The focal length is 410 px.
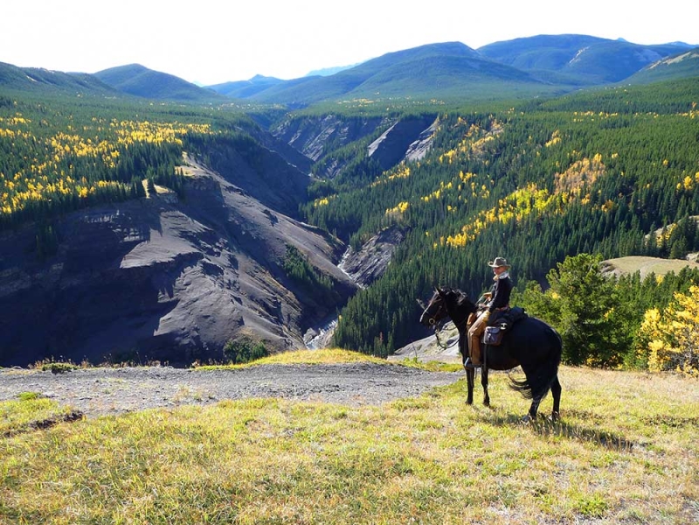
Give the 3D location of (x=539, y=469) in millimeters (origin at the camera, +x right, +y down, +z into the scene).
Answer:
(4736, 5150, 10273)

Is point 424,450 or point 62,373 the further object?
point 62,373

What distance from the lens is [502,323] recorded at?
14188 millimetres

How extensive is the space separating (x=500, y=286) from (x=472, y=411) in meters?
4.76

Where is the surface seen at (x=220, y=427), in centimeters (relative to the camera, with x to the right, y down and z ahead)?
(-396, 507, 1268)

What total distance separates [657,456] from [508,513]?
539cm

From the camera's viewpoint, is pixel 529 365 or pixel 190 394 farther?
pixel 190 394

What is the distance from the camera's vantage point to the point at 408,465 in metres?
10.4

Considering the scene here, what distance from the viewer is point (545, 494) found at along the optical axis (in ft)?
30.1

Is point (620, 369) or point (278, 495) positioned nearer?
point (278, 495)

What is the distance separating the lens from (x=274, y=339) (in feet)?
246

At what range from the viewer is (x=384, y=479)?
9742mm

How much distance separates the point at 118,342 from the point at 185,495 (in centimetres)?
7326

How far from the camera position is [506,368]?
1498 centimetres

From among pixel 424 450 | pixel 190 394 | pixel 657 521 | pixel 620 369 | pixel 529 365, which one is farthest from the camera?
pixel 620 369

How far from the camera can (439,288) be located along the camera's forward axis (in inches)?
637

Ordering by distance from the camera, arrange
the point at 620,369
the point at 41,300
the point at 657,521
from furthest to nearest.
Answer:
the point at 41,300
the point at 620,369
the point at 657,521

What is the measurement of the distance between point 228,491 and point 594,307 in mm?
31366

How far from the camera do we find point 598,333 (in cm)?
3247

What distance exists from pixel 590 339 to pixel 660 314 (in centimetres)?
2283

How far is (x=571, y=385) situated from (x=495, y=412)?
660 centimetres

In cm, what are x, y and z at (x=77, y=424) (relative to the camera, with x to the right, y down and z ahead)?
(-855, 509, 1295)

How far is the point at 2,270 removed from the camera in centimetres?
7825
